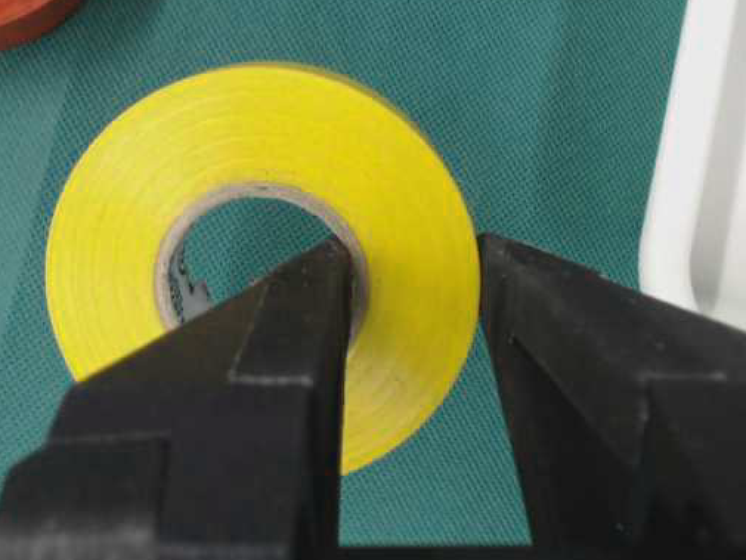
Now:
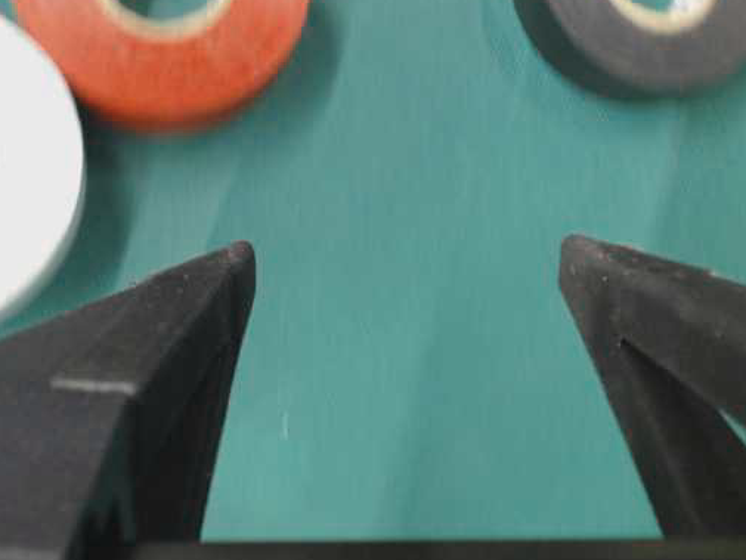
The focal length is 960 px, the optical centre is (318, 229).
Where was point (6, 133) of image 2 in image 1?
out of view
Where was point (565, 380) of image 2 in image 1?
hidden
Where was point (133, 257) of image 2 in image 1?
out of view
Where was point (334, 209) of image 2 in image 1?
hidden
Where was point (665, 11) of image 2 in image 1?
out of view
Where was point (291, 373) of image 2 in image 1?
hidden
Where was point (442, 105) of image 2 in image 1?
out of view
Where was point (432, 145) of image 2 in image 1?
[290, 26]
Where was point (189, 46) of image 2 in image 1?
out of view
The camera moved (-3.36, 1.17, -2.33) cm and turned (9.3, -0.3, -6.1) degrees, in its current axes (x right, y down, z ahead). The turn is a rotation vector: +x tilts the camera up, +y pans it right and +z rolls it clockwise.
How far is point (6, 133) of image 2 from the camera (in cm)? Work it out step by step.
Same point in image 1: out of view, so can't triangulate
Depth by eye ≈ 22.5 cm
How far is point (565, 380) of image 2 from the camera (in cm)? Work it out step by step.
Same point in image 1: hidden, so can't triangulate
Depth by eye ≈ 25.6 cm
